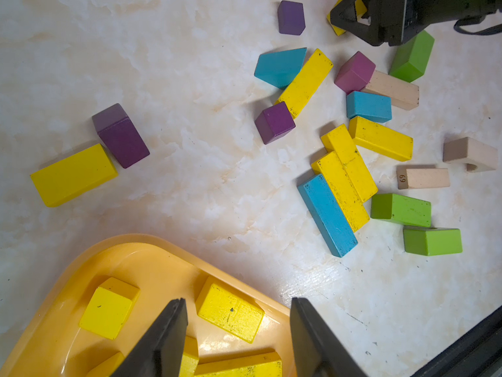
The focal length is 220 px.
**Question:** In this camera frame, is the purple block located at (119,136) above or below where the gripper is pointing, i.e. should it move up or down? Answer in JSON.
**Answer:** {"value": "up"}

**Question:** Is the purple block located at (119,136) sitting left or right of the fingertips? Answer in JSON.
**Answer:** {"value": "left"}

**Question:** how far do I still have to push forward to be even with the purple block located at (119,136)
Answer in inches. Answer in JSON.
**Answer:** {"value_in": 5.3}

